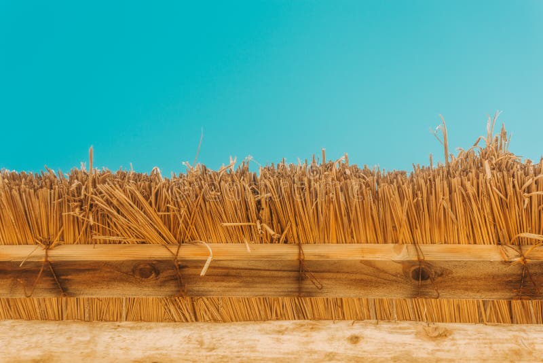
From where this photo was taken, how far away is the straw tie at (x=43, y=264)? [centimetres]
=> 90.2 cm
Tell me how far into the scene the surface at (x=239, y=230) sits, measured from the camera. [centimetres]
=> 86.8 cm
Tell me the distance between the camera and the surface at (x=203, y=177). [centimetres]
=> 86.9 cm
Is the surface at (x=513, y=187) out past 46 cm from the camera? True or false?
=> true
